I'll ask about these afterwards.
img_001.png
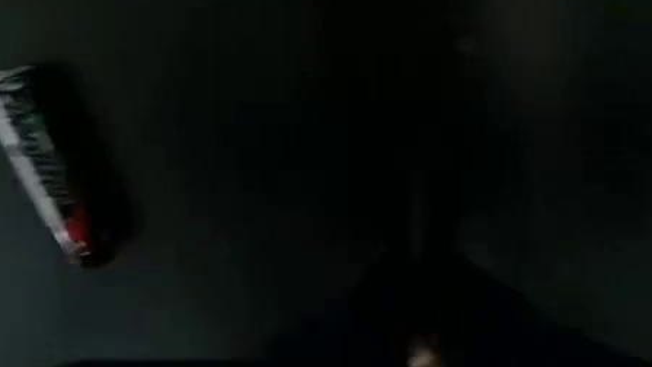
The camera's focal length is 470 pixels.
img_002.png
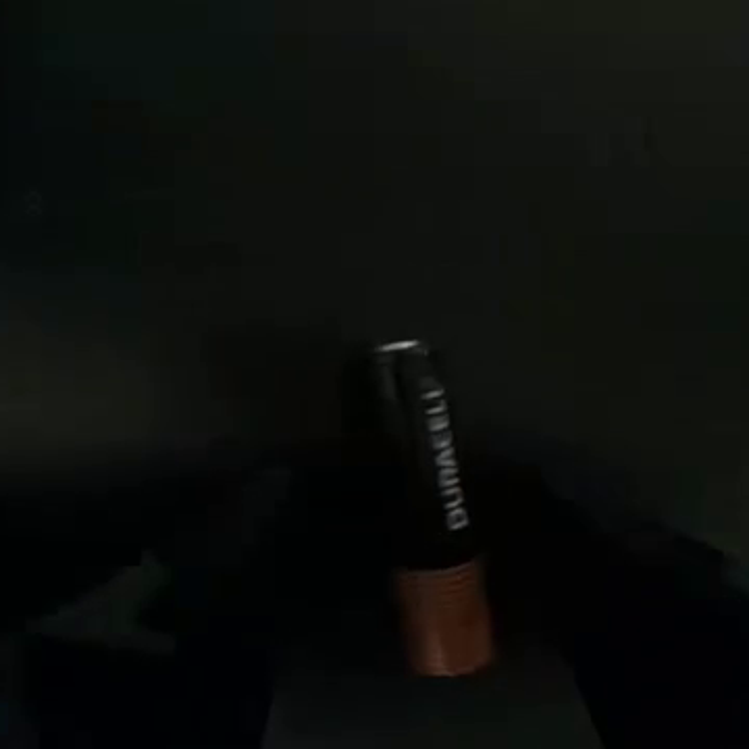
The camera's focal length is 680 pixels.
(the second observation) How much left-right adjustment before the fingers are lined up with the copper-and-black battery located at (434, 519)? Right: 0.4 centimetres
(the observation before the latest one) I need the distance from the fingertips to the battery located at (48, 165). 8.0 centimetres
